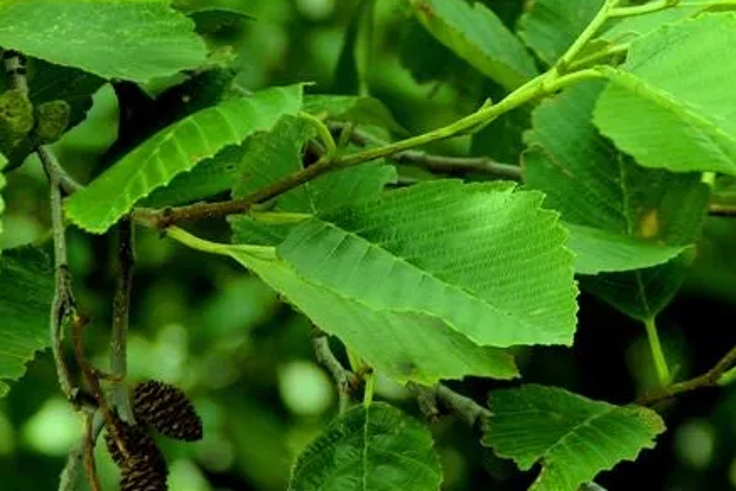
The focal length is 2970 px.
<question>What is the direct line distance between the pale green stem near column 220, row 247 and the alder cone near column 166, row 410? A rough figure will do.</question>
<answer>0.05 m.</answer>
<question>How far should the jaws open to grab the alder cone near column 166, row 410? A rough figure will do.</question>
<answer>0.01 m.</answer>
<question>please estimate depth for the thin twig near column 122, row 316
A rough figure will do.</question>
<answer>0.62 m.</answer>
